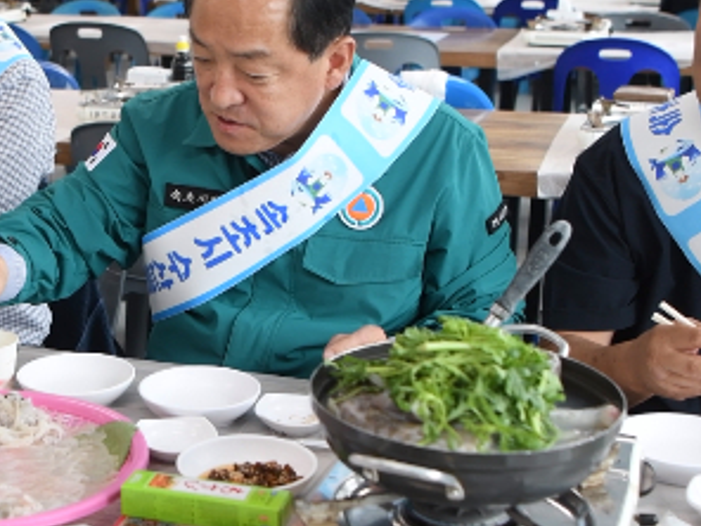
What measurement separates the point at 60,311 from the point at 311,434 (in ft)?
4.13

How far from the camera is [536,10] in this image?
26.1ft

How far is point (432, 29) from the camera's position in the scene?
702cm

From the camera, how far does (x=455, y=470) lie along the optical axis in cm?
121

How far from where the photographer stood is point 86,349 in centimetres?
295

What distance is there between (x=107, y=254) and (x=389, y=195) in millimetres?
548

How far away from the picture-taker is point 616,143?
2357mm

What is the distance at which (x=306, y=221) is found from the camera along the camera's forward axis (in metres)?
2.18

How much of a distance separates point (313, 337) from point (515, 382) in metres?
0.94

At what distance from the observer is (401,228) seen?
2.25m

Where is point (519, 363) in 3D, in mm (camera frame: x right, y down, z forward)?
(178, 108, 1364)

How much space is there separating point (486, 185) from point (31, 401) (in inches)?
37.4

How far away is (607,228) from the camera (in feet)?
7.69

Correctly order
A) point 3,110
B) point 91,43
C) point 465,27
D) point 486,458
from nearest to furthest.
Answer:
1. point 486,458
2. point 3,110
3. point 91,43
4. point 465,27

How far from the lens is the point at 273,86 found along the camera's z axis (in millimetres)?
2055

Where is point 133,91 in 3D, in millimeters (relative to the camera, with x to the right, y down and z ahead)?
(-825, -657, 4659)

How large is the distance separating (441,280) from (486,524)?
3.25ft

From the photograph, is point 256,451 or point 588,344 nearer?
point 256,451

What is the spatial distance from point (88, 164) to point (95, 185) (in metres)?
0.05

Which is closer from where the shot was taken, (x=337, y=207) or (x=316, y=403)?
(x=316, y=403)

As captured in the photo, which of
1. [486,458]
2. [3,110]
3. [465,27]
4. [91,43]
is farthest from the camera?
[465,27]

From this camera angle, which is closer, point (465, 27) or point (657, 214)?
point (657, 214)

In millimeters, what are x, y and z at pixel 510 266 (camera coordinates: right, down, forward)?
(292, 6, 2365)
